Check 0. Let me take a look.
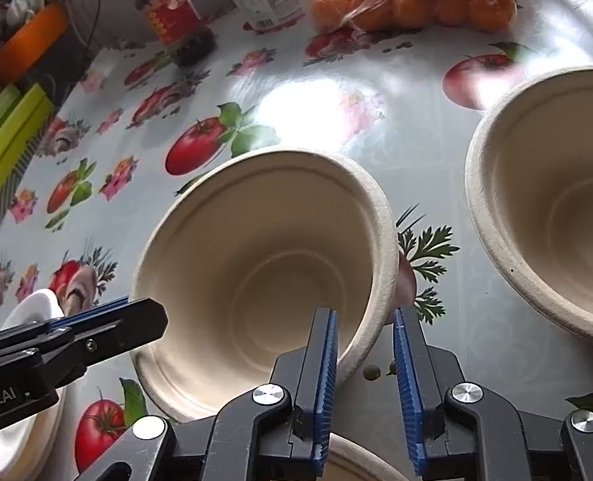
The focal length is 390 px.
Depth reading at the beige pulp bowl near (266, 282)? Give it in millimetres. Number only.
206
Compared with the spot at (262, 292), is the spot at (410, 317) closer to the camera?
Yes
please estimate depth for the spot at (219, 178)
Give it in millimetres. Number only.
197
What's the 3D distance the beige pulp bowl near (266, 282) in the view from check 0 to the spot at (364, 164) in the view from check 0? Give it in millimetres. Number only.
91
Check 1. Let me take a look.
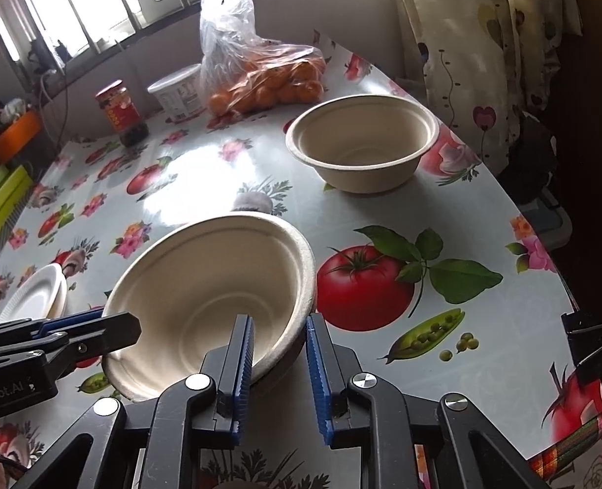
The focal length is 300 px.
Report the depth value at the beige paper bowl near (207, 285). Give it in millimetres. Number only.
199
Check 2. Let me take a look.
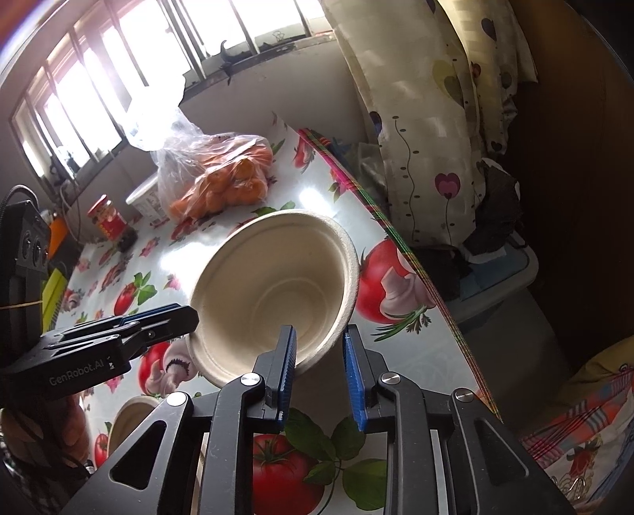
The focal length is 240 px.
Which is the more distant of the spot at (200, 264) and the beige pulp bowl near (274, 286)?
spot at (200, 264)
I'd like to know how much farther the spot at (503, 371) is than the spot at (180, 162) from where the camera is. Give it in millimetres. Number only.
284
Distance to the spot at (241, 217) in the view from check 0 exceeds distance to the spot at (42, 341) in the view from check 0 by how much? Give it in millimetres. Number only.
87
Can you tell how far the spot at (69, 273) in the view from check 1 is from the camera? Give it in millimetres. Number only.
297
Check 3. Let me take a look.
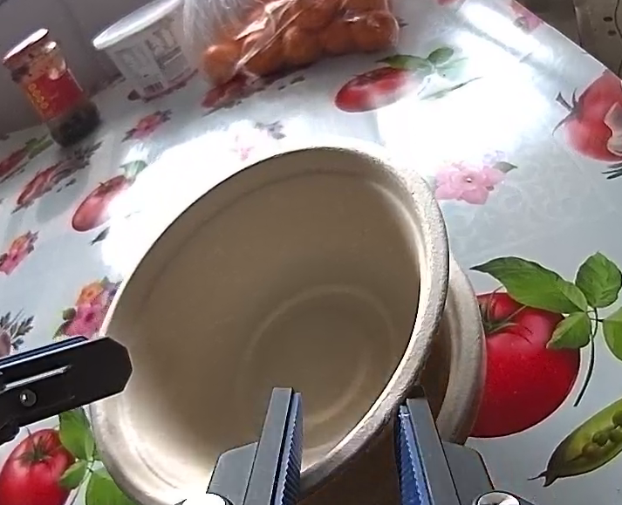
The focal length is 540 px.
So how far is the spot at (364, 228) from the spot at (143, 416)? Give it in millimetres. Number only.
100
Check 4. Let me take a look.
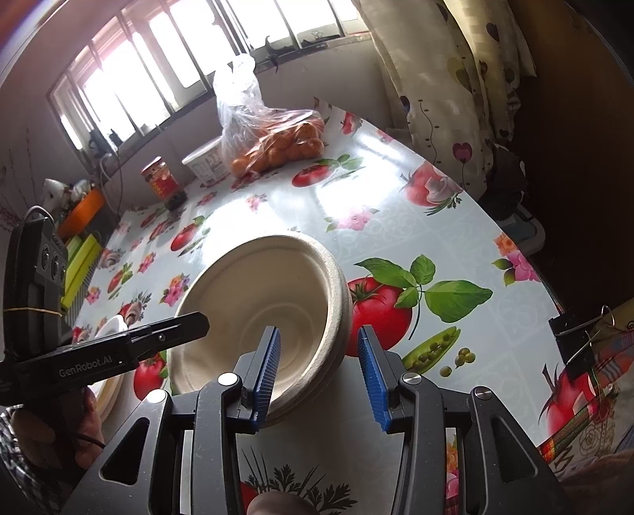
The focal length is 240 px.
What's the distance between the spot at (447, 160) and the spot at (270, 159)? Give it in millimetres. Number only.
345
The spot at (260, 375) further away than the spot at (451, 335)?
No
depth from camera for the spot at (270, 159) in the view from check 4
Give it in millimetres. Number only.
414
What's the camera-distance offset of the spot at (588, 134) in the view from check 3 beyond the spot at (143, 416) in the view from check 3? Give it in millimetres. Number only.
93
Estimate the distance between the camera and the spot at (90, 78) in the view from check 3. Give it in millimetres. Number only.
757
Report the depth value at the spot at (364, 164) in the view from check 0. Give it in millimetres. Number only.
229
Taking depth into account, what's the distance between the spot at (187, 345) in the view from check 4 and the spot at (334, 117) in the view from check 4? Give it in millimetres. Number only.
513
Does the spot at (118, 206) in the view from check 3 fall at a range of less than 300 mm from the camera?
No
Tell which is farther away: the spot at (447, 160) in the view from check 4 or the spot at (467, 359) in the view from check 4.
spot at (447, 160) in the view from check 4
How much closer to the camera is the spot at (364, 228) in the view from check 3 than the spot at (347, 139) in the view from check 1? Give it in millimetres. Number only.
110
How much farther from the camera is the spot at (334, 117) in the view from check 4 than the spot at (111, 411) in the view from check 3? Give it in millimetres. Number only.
294
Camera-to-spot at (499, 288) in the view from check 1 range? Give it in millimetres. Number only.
168
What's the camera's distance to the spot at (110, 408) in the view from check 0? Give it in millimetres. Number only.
218
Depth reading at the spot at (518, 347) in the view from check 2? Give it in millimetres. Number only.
630
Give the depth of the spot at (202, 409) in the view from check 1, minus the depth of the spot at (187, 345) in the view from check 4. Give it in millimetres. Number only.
-82
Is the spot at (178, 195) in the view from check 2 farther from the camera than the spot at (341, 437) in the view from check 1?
Yes
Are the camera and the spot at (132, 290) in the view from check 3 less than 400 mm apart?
Yes
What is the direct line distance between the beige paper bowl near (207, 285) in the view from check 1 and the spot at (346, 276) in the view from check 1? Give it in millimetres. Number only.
95
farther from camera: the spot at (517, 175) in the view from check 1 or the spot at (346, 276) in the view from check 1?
spot at (517, 175) in the view from check 1
